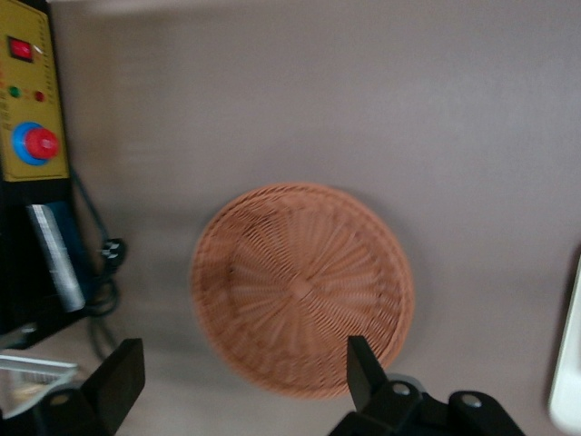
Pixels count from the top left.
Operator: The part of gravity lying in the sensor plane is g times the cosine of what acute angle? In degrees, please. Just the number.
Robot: 74
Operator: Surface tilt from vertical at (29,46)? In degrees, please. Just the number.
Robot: 1
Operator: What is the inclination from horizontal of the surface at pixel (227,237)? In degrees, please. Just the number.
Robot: 52
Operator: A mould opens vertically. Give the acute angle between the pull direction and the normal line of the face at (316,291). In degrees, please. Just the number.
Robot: 1
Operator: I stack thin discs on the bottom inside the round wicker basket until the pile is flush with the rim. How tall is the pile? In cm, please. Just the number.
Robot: 4.2
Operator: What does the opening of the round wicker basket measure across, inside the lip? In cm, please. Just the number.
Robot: 27.3
